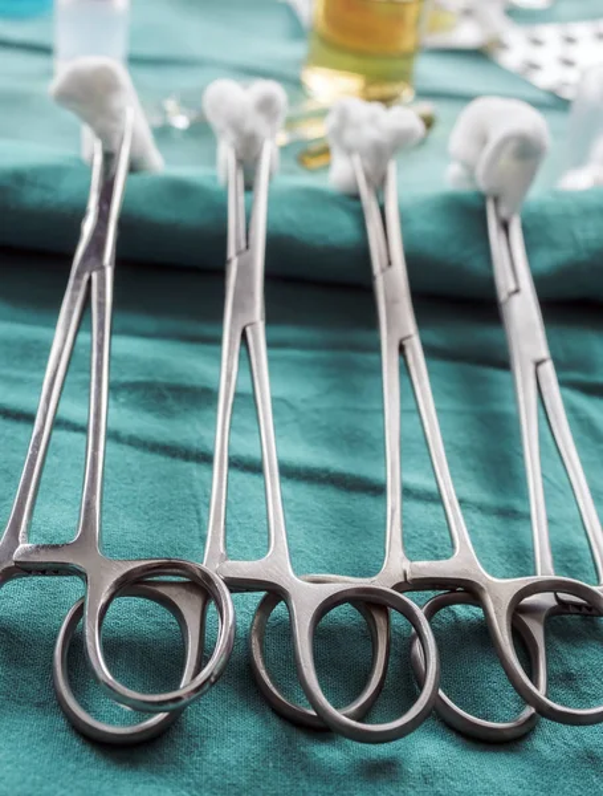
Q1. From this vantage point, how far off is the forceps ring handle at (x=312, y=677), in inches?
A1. About 11.0 inches.

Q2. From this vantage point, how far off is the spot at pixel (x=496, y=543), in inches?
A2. About 13.3 inches.

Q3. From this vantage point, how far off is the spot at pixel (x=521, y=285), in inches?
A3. About 14.8 inches.

